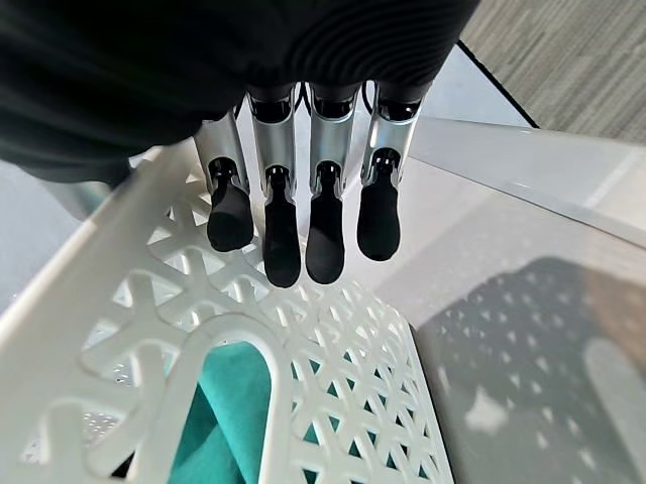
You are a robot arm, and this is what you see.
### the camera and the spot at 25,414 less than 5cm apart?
Nope.

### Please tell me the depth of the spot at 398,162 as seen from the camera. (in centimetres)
11.8cm or so.

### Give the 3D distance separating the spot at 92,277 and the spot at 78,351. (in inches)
My estimate is 0.8in.

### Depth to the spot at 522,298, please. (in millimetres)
Approximately 166mm.

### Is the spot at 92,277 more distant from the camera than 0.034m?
Yep.

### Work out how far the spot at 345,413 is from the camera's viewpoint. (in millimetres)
Around 127mm.

